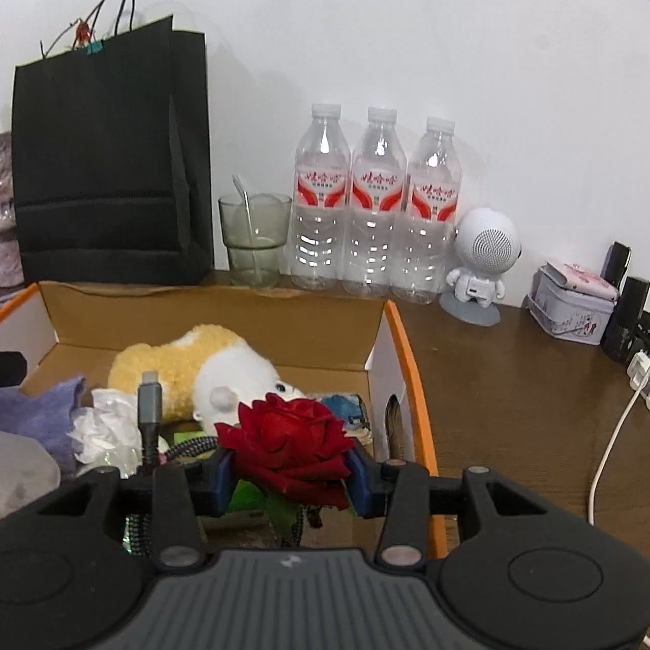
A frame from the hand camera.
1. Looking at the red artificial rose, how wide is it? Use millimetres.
About 42 millimeters across.
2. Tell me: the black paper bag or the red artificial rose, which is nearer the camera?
Going with the red artificial rose.
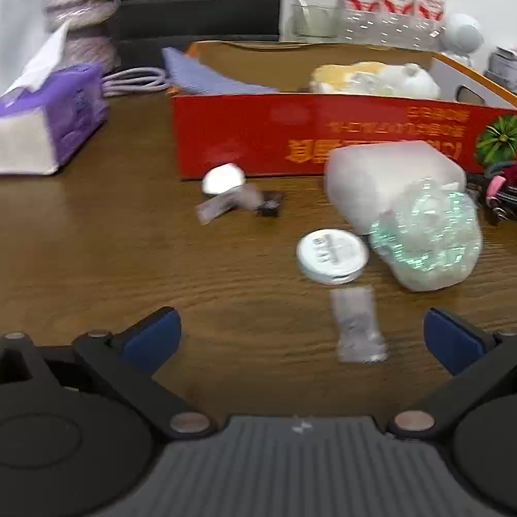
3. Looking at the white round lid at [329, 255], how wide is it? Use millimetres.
About 42 millimeters across.
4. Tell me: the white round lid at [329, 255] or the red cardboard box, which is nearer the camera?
Going with the white round lid.
